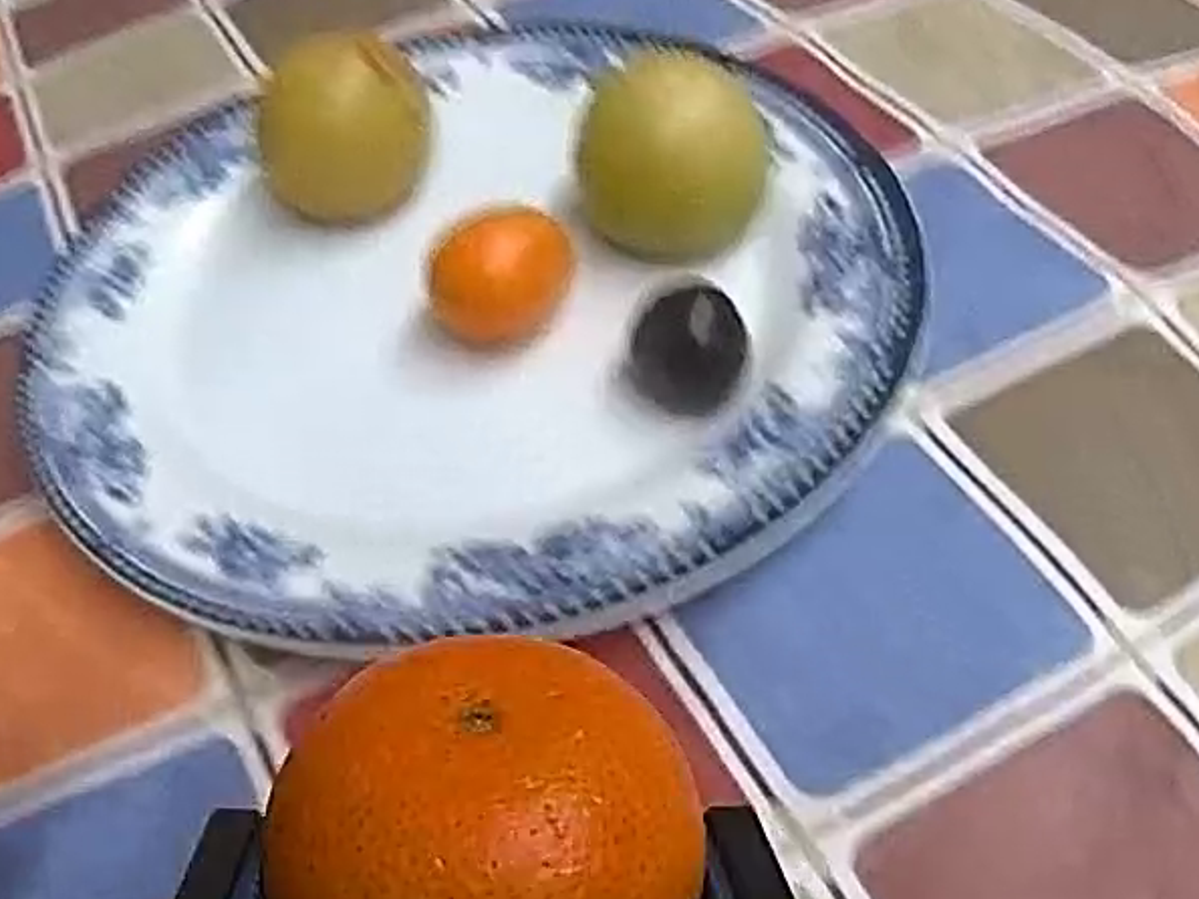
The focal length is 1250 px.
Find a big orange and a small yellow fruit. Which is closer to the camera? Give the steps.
Big orange: at (478, 833), depth ≈ 10.1 cm
Small yellow fruit: at (343, 105), depth ≈ 29.8 cm
Comparison: 10.1 < 29.8
Closer to the camera: big orange
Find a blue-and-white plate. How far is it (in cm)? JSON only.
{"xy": [242, 406], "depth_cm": 28.5}
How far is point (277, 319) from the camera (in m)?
0.303
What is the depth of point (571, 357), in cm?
27.9
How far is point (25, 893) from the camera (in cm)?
21.7
